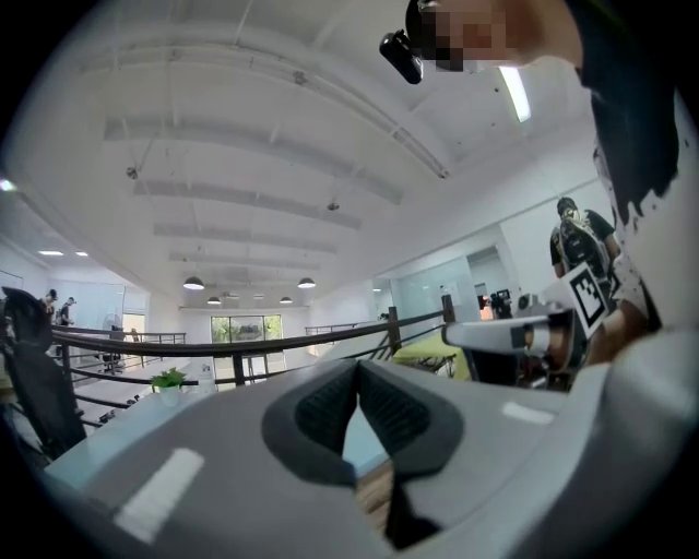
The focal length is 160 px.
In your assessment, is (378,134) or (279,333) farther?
(279,333)

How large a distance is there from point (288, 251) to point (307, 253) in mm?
637

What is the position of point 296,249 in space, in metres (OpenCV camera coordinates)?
(-1.845, -0.967, 5.137)

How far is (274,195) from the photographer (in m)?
3.142

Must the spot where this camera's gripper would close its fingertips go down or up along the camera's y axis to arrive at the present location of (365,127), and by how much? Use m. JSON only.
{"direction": "up", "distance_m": 2.345}

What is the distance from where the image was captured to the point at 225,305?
5361mm

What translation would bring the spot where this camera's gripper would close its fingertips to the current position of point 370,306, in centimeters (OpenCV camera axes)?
(51.2, 76.1, 478.3)

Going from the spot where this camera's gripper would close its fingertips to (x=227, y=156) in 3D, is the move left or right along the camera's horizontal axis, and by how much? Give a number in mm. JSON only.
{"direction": "left", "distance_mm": 2086}

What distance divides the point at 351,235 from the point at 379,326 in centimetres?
397.4

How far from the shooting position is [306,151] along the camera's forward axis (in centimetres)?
226.4

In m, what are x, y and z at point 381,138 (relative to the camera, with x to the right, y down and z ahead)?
(0.453, -2.276, 2.156)

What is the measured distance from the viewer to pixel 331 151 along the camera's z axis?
2.342 metres

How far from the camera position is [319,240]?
5240 mm

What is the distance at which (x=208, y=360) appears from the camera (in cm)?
491.6

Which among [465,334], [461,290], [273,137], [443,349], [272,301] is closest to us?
[465,334]

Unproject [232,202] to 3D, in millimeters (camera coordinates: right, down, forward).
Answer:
(-2537, -1608, 2809)

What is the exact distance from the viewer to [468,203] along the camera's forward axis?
2522 millimetres

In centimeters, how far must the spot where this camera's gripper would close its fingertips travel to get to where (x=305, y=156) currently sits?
312.2

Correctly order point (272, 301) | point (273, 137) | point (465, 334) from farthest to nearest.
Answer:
point (272, 301) > point (273, 137) > point (465, 334)

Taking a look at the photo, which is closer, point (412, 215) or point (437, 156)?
point (437, 156)

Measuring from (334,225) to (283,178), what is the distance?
2004 millimetres

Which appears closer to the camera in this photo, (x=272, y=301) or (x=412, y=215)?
(x=412, y=215)

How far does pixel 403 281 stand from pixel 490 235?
3.175m

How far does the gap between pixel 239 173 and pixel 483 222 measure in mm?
4431

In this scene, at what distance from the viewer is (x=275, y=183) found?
2.830 metres

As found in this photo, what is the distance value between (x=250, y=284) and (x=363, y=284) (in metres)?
4.586

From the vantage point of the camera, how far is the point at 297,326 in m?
6.979
